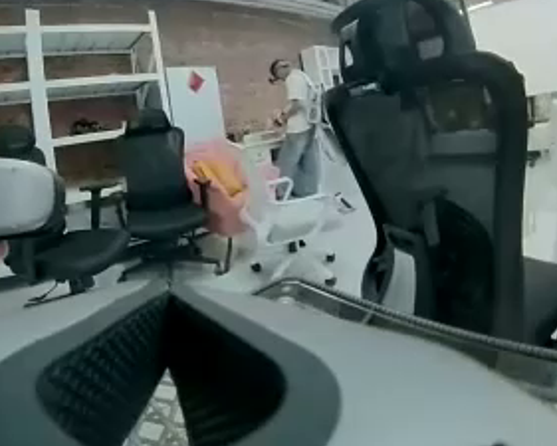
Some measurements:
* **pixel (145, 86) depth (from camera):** 1.7 m.
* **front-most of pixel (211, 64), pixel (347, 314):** Pixel (347, 314).
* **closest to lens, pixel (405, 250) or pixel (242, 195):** Pixel (405, 250).
